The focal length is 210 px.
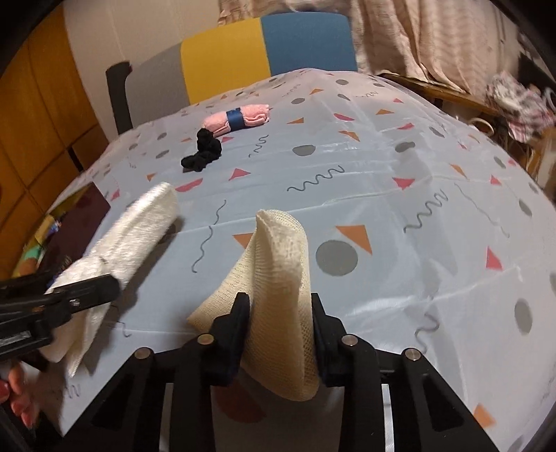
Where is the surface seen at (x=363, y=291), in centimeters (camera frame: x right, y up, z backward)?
(5.6, -3.1, -12.7)

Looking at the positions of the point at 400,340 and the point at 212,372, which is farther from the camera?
the point at 400,340

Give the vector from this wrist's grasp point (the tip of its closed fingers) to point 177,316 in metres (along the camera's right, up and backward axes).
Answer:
(-0.071, -0.016, -0.006)

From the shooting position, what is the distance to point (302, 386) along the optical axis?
0.079 meters

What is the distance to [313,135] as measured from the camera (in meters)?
0.277

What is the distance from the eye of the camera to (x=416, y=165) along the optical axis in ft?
0.640

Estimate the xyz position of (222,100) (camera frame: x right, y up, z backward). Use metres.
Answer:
(-0.200, 0.526, -0.647)

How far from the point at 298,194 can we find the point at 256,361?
15.3cm

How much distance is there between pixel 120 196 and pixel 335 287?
1.110 feet

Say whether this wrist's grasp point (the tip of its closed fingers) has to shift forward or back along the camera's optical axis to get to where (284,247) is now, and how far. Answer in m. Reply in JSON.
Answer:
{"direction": "back", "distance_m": 0.023}

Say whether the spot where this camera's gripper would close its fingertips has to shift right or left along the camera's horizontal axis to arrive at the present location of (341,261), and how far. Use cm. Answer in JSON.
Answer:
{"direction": "right", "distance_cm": 4.5}

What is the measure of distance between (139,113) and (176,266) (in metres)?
1.095

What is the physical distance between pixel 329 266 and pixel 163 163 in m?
0.324

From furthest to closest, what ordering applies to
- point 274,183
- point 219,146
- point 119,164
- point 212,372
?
point 119,164, point 219,146, point 274,183, point 212,372

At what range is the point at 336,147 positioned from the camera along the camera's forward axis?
0.246 meters

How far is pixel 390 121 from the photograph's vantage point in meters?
0.274

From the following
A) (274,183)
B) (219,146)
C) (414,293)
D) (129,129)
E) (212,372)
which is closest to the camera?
(212,372)

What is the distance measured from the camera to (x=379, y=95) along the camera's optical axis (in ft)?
1.148

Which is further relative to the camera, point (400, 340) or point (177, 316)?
point (177, 316)

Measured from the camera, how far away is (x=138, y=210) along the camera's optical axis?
14.0cm

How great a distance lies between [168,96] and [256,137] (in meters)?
0.817

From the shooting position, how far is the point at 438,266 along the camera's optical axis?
123 mm

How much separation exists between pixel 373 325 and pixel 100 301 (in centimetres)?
17.3

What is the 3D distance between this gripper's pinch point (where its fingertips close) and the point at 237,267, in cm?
3.7

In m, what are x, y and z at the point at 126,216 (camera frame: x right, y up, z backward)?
(-0.117, 0.021, -0.136)

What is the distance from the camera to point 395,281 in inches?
4.94

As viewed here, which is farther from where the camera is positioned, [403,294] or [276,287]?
[403,294]
